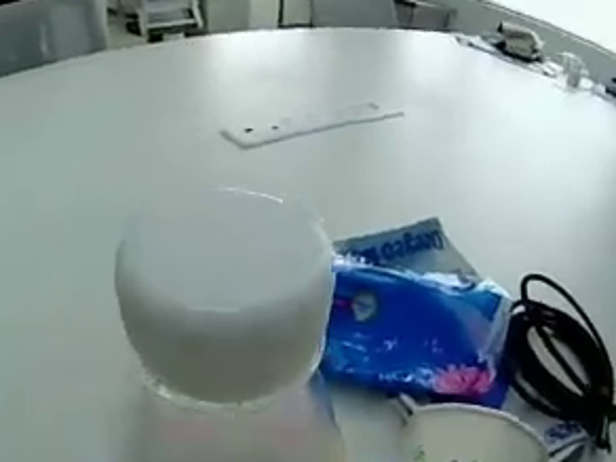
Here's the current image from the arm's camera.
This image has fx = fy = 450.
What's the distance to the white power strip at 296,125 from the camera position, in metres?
0.550
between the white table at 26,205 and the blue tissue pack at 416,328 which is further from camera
white table
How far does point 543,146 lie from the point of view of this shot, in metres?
0.667
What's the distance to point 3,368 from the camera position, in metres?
0.213
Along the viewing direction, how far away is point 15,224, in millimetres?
328
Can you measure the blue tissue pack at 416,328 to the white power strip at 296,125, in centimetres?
36.0
